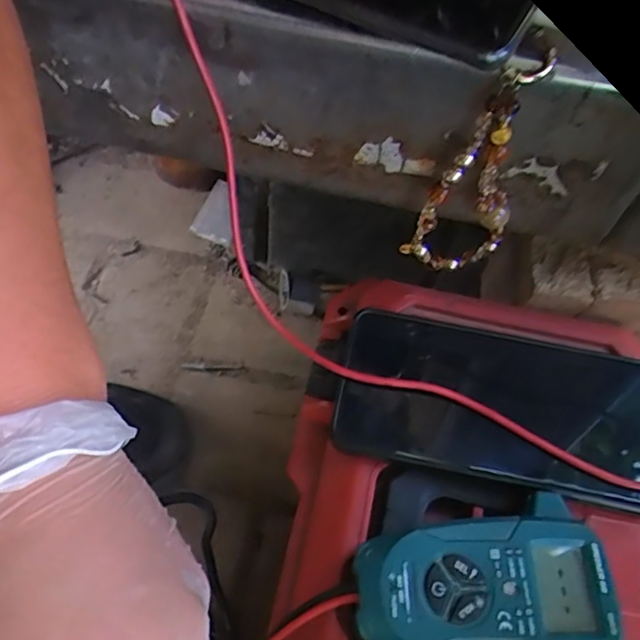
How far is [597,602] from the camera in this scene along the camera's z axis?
25.5 centimetres

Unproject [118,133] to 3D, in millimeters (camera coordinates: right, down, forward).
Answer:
(-109, -101, 332)

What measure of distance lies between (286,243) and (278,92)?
0.806 feet

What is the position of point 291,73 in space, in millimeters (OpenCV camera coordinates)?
(-13, -110, 274)

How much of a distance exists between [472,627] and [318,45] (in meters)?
0.246

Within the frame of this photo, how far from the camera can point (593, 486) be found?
29.1 centimetres

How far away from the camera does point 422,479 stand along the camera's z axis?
0.299 m

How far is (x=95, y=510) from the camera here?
0.578 ft

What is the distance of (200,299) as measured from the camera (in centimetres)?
54.4

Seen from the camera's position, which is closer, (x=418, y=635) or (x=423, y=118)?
(x=418, y=635)

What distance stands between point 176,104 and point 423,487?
0.734ft

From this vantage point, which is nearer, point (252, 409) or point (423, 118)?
point (423, 118)

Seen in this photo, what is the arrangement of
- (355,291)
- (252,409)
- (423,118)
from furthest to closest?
(252,409)
(355,291)
(423,118)

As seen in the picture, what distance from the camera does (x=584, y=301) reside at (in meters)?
0.360

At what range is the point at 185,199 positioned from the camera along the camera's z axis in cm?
60.1

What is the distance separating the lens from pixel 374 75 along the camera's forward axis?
254mm

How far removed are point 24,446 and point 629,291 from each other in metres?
0.320

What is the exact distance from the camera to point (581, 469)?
29.4cm

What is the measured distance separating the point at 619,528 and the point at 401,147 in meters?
0.212

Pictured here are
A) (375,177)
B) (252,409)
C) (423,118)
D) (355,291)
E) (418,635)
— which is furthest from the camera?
(252,409)

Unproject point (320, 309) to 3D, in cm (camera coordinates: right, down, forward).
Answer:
(0.0, -0.9, 55.0)

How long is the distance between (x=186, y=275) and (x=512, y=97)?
0.363m

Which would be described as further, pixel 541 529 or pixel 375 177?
pixel 375 177
